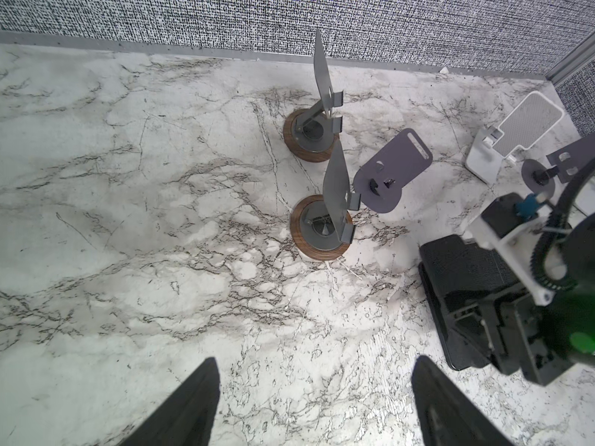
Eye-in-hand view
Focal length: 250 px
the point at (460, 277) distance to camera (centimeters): 33.3
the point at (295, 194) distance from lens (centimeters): 37.5
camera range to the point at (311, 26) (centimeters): 45.8
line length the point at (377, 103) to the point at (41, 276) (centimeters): 53.4
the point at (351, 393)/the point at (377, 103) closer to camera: point at (351, 393)
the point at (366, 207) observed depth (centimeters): 38.8
